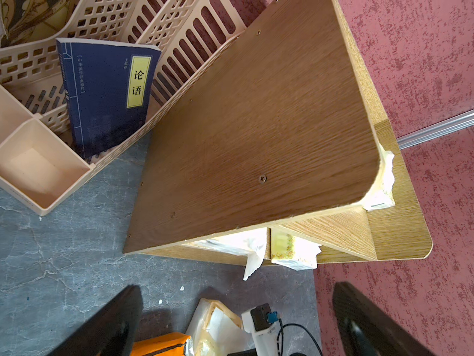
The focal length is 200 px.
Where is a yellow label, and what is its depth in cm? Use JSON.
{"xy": [141, 62], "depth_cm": 31.4}
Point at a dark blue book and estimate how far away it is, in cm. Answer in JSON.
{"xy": [107, 69], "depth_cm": 28.5}
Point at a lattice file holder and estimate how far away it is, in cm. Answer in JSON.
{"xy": [9, 103], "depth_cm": 24.7}
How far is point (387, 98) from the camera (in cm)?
63.0
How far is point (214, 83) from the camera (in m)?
0.299
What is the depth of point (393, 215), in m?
0.358
